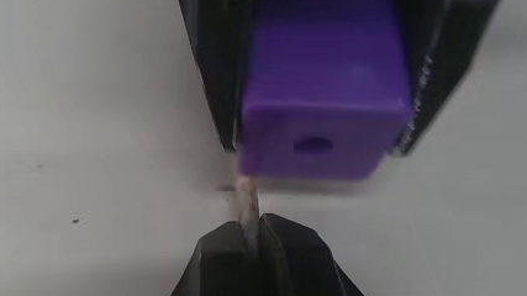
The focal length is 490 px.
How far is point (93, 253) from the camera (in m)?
0.108
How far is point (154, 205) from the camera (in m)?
0.111
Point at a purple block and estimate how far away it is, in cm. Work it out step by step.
Position in the image: (327, 98)
Opposite edges: (247, 76), (408, 82)
Size in the image = sqrt((408 - 247)^2 + (82 - 76)^2) = 161 px
Physical size ≈ 2.6 cm
Distance from the camera = focal length * physical size / size in the image = 490 * 2.6 / 161 = 7.9 cm
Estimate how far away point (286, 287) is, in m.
0.069
